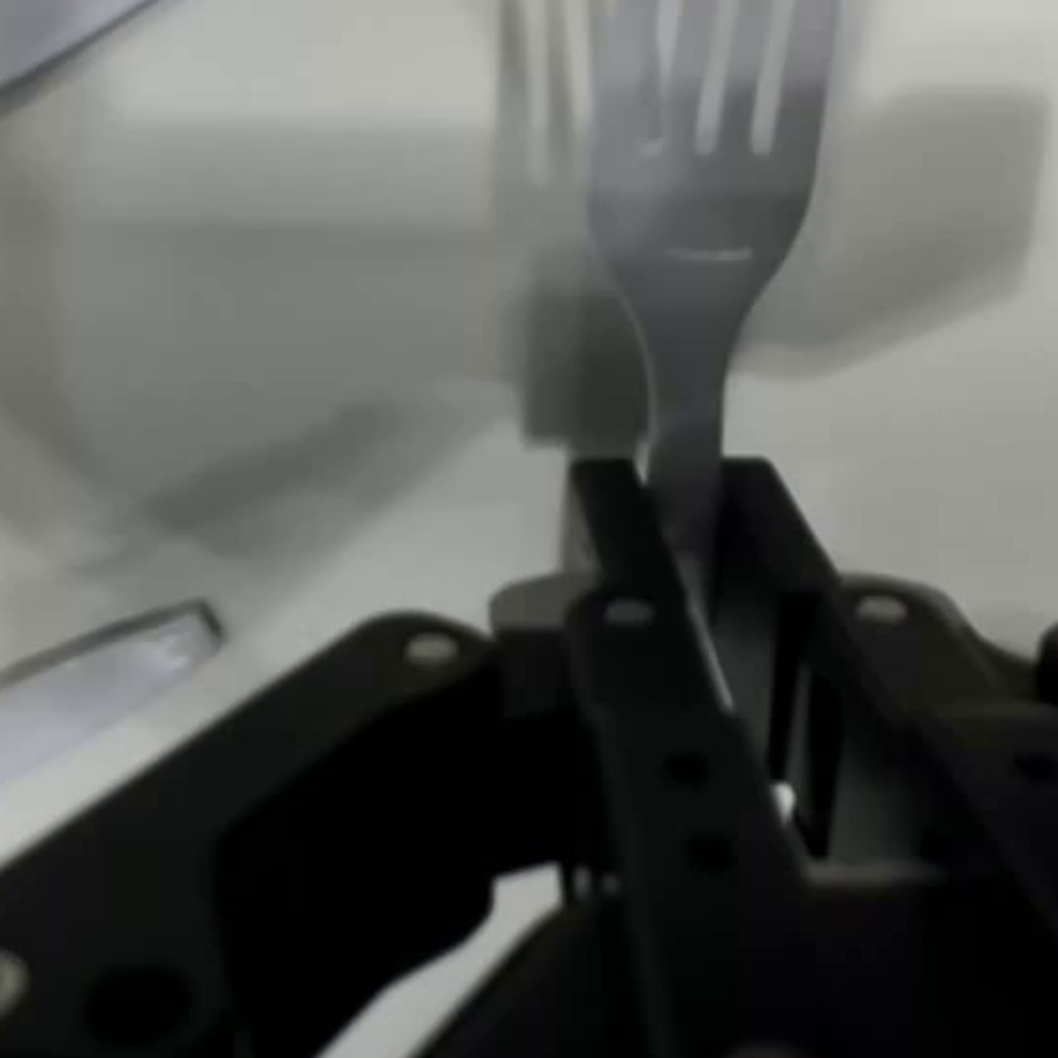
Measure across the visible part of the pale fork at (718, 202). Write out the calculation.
Real size ≈ 2.8 cm
Endpoints: (590, 183), (805, 215)
Size in pixels = √((805 − 590)² + (215 − 183)²) = 217 px
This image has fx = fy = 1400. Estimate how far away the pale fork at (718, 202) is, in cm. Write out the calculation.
Depth = focal length × real size ÷ size in pixels = 1400 × 2.8 ÷ 217 = 18.1 cm
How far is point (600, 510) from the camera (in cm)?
15.4
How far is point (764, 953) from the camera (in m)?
0.078
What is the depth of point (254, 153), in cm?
18.2
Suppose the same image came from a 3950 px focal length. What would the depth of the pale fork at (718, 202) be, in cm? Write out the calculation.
Depth = focal length × real size ÷ size in pixels = 3950 × 2.8 ÷ 217 = 51.0 cm
